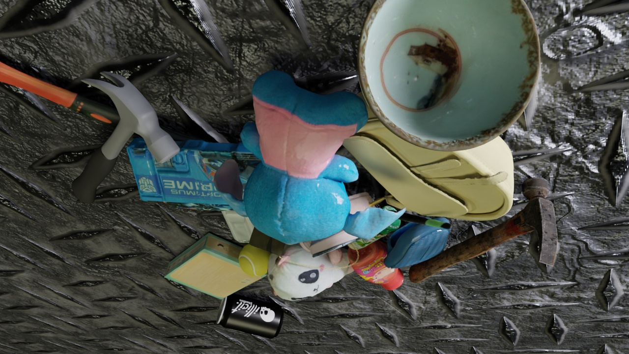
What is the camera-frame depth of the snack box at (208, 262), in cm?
93.3
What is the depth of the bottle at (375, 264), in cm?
82.2
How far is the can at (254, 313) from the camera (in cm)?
107.9
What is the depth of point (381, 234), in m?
0.718
